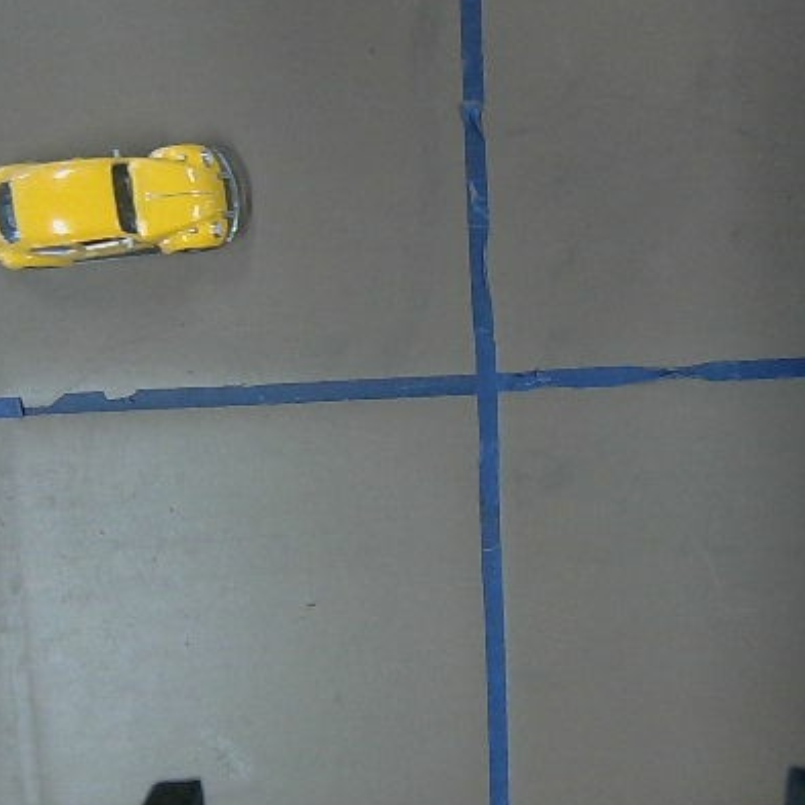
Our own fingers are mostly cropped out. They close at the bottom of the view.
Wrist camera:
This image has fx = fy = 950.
### how far forward must the claw go to be level with the car at (41, 216)
I need it in cm. Number only.
29.4

### Could you tell me the side and height adjustment to line the gripper up with the car at (41, 216)? I need it in cm. Number only. Use signs: + is left and down.
+18.9, -13.9

